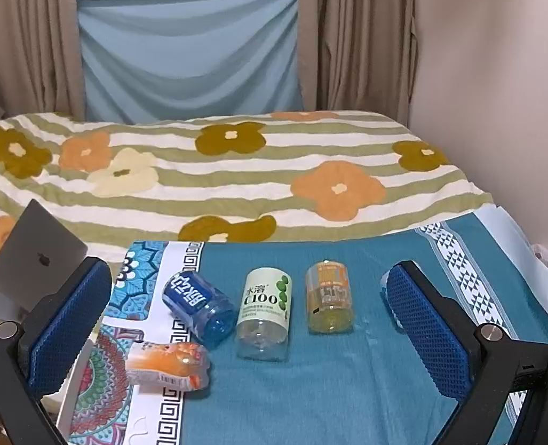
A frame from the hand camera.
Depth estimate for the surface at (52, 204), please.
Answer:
887 millimeters, roughly.
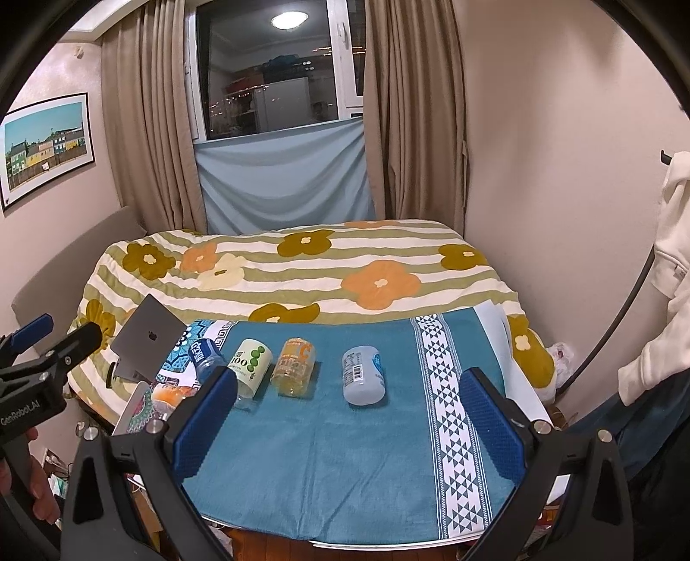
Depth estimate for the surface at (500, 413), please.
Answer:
77 millimeters, roughly.
